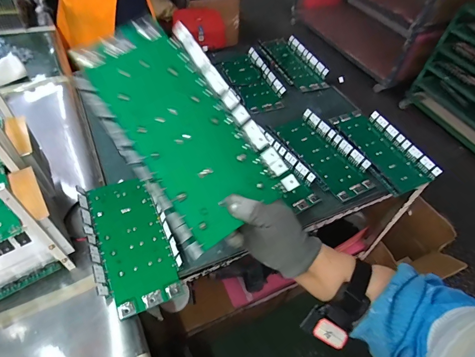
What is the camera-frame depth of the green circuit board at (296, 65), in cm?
108.2
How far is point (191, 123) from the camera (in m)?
0.362
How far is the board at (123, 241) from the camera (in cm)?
61.6
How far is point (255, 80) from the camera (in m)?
0.975
